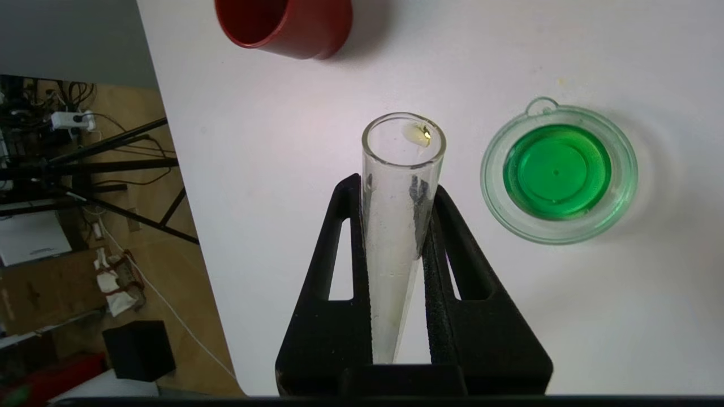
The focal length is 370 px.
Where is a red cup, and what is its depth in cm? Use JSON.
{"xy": [297, 29], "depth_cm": 27.3}
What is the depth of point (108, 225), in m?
2.20
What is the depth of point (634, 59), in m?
0.24
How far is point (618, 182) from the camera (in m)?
0.25
